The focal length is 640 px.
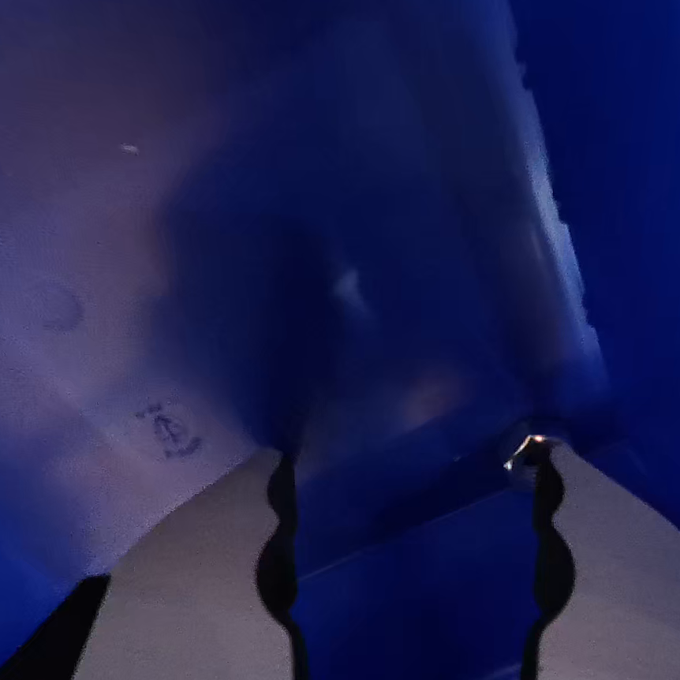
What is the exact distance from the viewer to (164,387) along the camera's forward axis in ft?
0.452

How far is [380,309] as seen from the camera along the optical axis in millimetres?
132

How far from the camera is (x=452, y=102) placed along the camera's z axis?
0.386 ft

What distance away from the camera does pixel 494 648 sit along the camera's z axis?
119 millimetres

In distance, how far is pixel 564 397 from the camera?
0.468 ft

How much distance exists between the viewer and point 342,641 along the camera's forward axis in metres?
0.141

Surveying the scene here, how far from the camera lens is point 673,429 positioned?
4.33 inches
